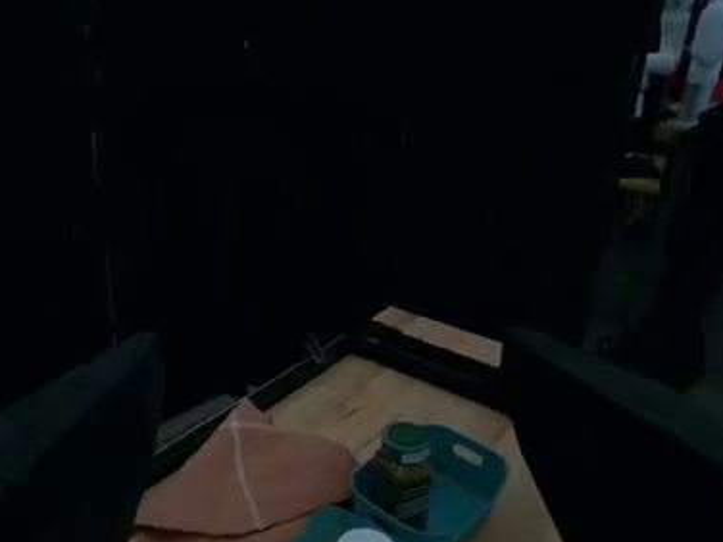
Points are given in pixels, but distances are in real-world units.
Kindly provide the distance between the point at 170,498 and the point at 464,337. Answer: approx. 55.1 cm
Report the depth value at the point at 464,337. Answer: approx. 100.5 cm
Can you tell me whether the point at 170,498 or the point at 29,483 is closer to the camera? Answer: the point at 29,483
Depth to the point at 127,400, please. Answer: approx. 8.4 cm
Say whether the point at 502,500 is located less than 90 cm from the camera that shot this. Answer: yes
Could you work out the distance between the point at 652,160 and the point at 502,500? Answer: approx. 232.3 cm
